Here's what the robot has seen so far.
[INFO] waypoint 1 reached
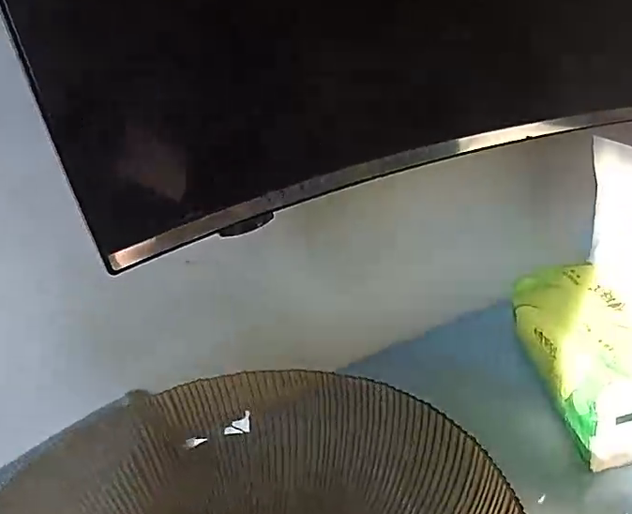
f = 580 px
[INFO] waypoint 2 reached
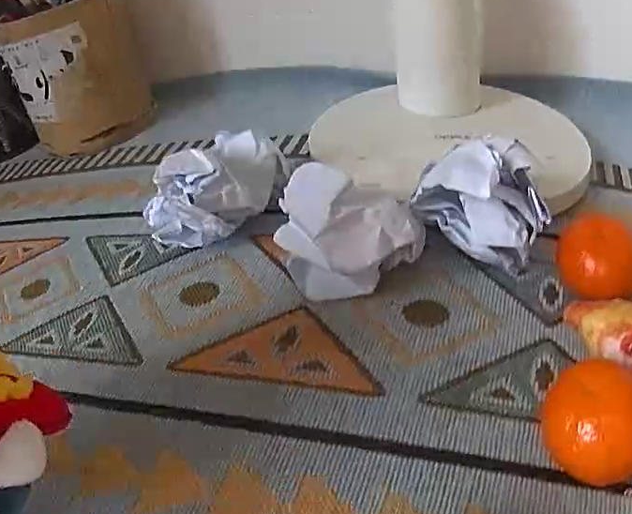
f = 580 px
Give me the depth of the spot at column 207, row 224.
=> Close to 276 millimetres.
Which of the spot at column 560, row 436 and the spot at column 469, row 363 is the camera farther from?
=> The spot at column 469, row 363 sits farther back.
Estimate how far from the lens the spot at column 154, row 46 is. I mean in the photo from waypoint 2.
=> About 445 millimetres from the camera.
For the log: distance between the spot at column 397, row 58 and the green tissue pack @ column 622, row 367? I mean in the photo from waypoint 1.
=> 188 millimetres
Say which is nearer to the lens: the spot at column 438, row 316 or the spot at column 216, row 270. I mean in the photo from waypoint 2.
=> It's the spot at column 438, row 316.
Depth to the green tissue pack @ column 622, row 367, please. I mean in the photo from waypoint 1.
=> The camera is 272 millimetres from the green tissue pack @ column 622, row 367.
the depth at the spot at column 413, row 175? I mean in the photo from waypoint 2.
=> It's about 287 millimetres away.
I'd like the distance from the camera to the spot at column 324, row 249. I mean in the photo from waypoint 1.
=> I'd estimate 388 millimetres.
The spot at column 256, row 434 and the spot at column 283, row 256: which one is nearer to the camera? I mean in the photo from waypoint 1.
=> The spot at column 256, row 434, by the look of it.
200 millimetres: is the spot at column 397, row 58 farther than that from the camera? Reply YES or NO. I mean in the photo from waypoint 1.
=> YES
